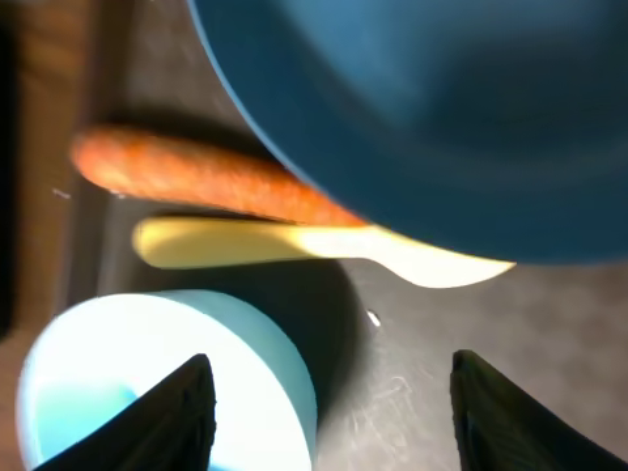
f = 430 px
What depth would a depth sensor at the camera report for point (461,72)?
around 14.4 cm

how far away is point (365,389) from the camera in this shot
around 17.5 cm

Relative to the camera, is point (263,207) nearer than point (605,195)? Return a boolean.
false

